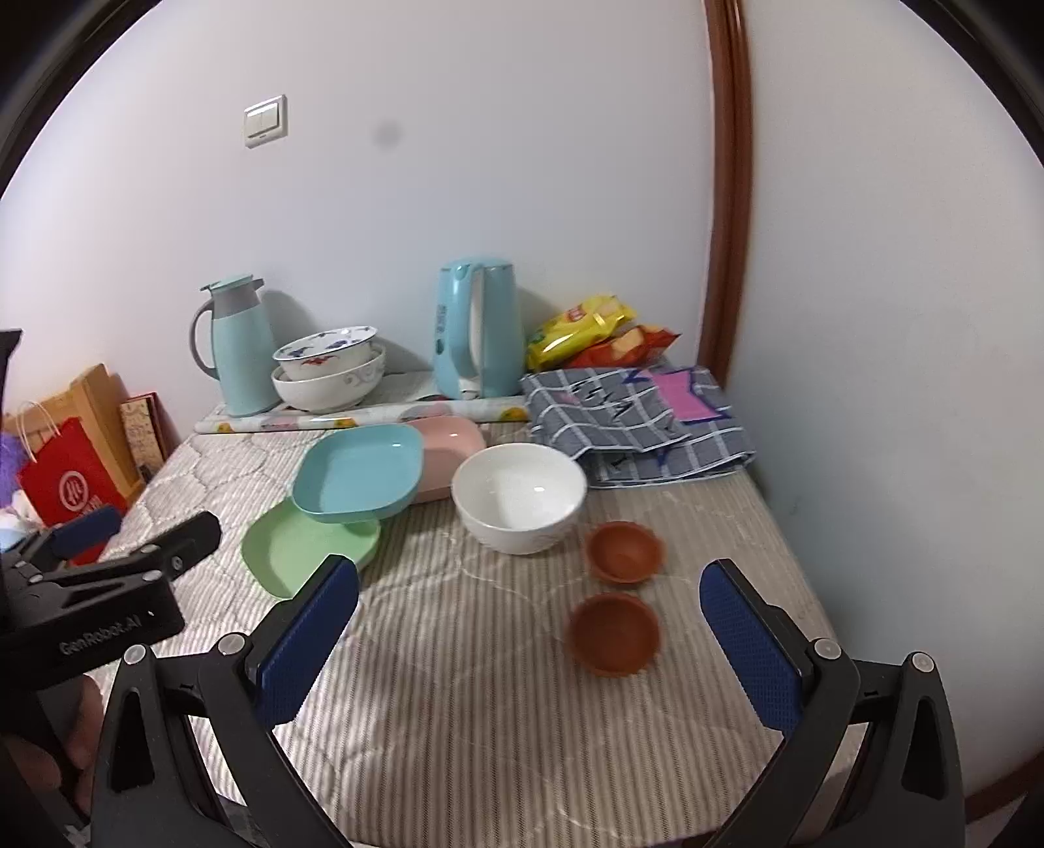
(1) Compared with 50 mm, is the blue kettle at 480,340 narrower? Reply YES or NO.
Solution: NO.
(2) Which way, up or down in the image, would the blue kettle have to slide to end up at the white bowl at 520,493?
Solution: Down.
